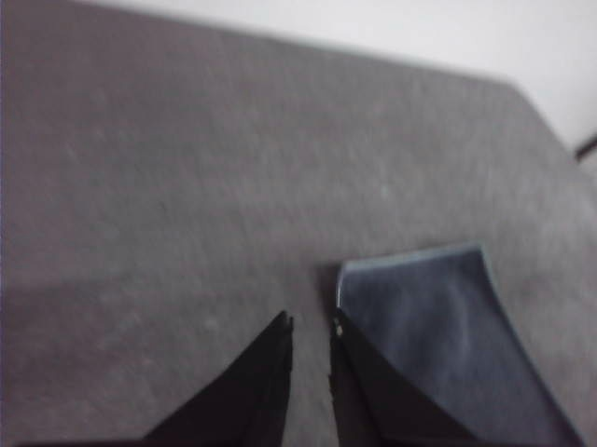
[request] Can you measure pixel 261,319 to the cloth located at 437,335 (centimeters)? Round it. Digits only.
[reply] 19
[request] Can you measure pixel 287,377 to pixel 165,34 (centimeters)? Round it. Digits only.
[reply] 49
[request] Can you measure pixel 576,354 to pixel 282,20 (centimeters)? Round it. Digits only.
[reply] 57
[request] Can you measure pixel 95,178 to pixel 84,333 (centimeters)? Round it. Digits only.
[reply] 13
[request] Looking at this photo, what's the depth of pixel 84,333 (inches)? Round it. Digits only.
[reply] 11
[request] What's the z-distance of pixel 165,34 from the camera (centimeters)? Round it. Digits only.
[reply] 49
